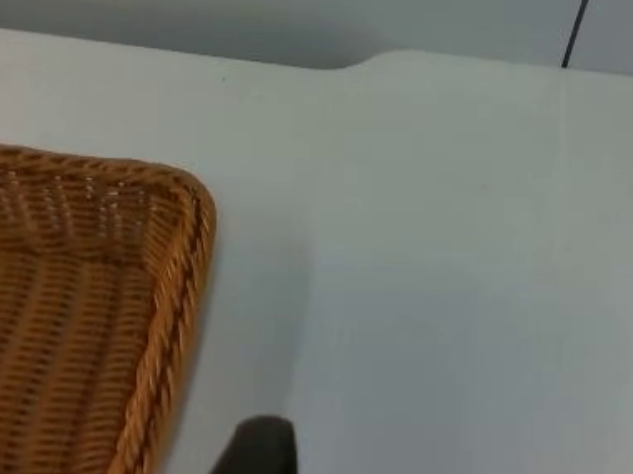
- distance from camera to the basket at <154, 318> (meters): 0.51
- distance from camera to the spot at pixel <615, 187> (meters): 0.62
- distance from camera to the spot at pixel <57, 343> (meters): 0.53
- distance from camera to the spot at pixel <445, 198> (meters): 0.61
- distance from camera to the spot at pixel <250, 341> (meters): 0.54
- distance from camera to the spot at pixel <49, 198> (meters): 0.54
